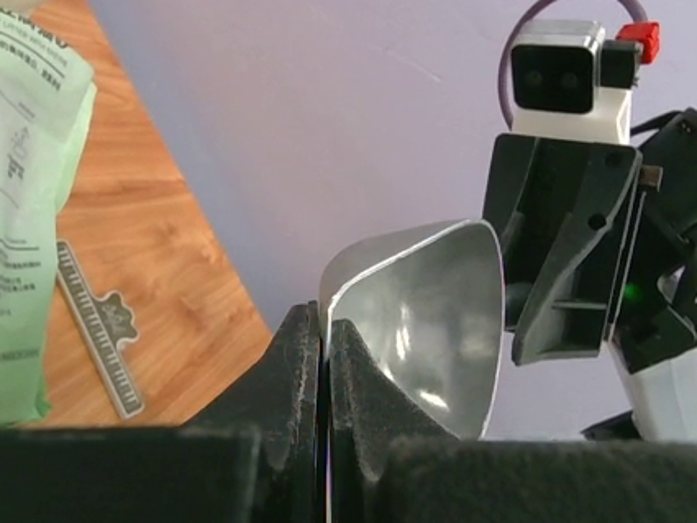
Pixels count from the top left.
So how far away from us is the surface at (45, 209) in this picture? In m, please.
0.374m
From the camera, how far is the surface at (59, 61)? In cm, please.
36.5cm
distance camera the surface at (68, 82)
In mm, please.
376mm
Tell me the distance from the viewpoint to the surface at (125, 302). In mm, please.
552mm
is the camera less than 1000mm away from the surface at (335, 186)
Yes
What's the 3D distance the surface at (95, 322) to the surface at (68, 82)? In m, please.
0.194m
